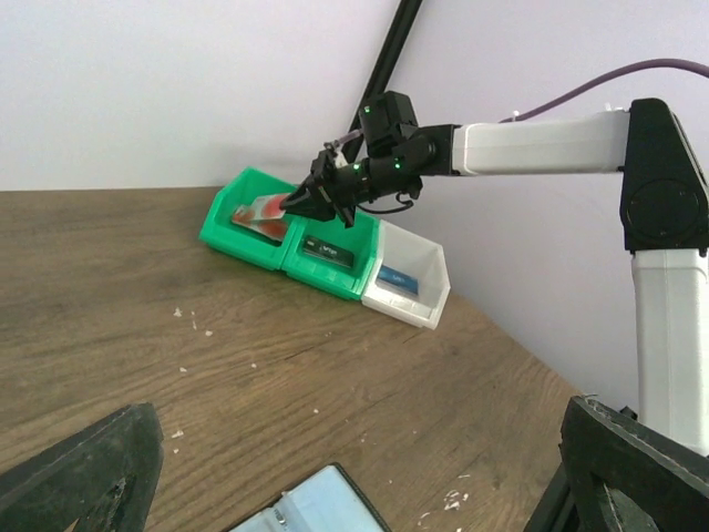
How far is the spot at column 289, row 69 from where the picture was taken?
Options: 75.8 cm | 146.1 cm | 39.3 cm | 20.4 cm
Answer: 75.8 cm
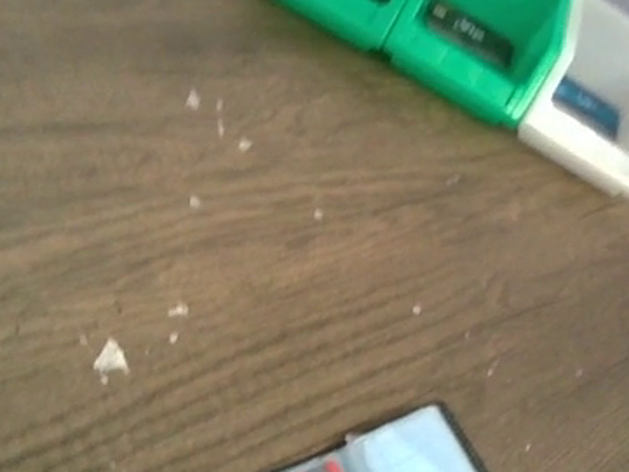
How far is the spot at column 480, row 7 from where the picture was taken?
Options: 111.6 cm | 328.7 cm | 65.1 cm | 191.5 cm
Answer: 65.1 cm
